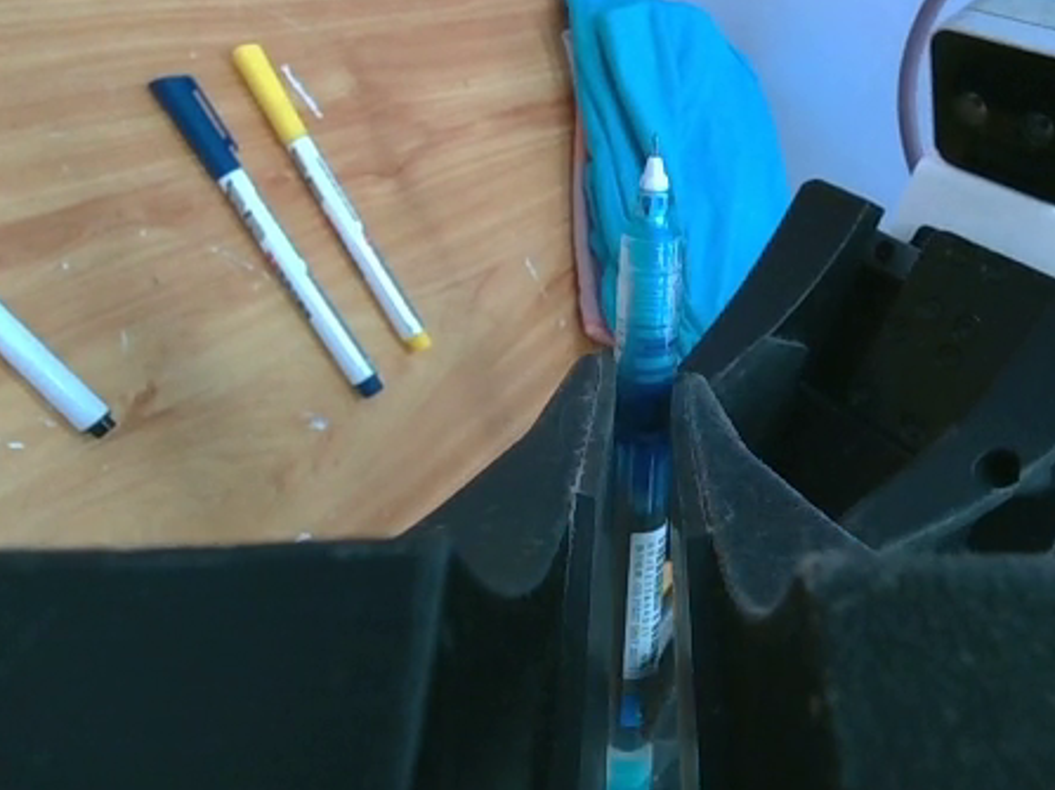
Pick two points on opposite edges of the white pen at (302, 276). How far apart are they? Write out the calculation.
Real size ≈ 13.8 cm
Edges: (168, 79), (379, 389)
Size in the image = √((379 − 168)² + (389 − 79)²) = 375 px
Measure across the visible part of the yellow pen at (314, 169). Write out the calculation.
Real size ≈ 14.1 cm
Edges: (243, 46), (420, 350)
Size in the image = √((420 − 243)² + (350 − 46)²) = 352 px
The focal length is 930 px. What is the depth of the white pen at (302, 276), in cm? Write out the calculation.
Distance = focal length × real size ÷ size in the image = 930 × 13.8 ÷ 375 = 34.2 cm
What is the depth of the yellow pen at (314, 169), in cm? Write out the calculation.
Distance = focal length × real size ÷ size in the image = 930 × 14.1 ÷ 352 = 37.3 cm
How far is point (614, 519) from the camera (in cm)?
14.6
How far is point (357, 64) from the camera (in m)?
0.425
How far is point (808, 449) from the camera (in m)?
0.227
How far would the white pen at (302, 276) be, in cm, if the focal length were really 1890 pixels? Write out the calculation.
Distance = focal length × real size ÷ size in the image = 1890 × 13.8 ÷ 375 = 69.6 cm
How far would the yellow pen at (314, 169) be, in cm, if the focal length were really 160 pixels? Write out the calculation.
Distance = focal length × real size ÷ size in the image = 160 × 14.1 ÷ 352 = 6.4 cm
